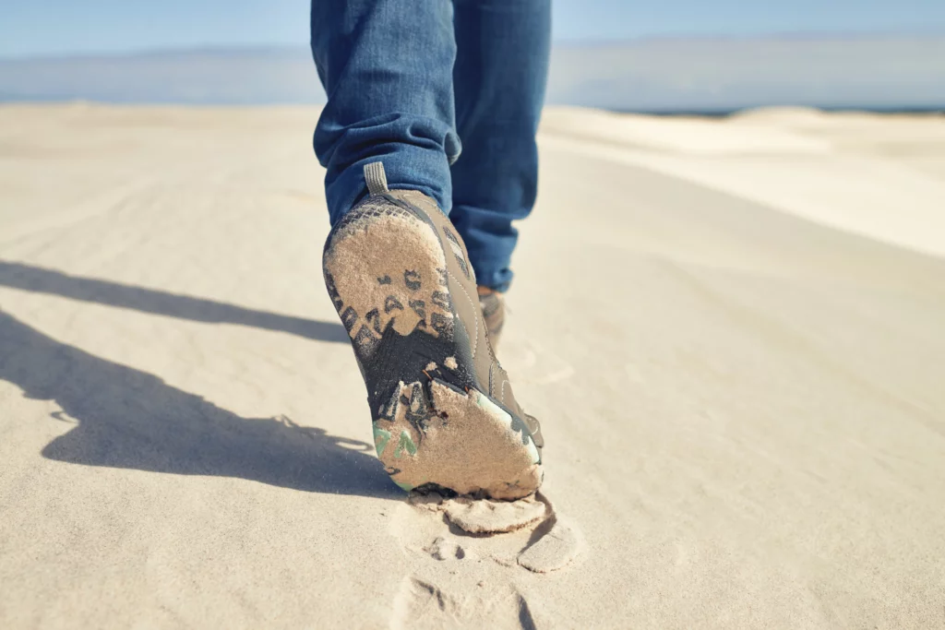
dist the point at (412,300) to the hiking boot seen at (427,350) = 4.1 cm
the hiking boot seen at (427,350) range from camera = 81.7 cm
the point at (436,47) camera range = 86.4 cm
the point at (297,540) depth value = 82.6 cm
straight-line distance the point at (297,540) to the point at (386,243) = 24.0 cm
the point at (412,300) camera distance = 80.5 cm
